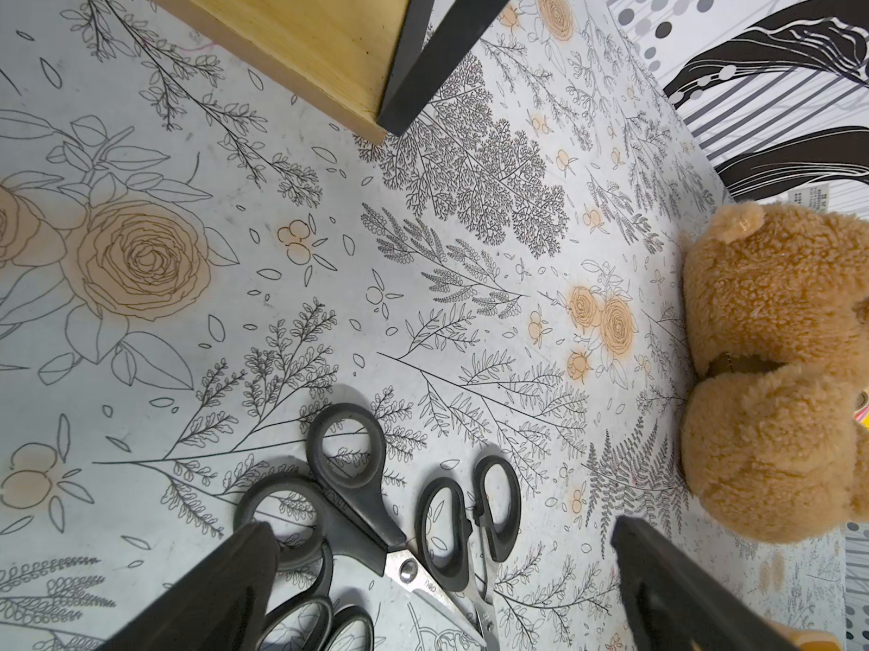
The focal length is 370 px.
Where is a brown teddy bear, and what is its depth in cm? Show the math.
Location: (805, 292)
Edges: (761, 540), (818, 213)
Size in pixels = sqrt((818 - 761)^2 + (540 - 213)^2) = 332 px
Physical size ≈ 21.7 cm
Distance from the camera = focal length * physical size / size in pixels = 370 * 21.7 / 332 = 24.2 cm
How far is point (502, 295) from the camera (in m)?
0.216
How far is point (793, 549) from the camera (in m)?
0.443
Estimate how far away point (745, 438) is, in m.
0.241
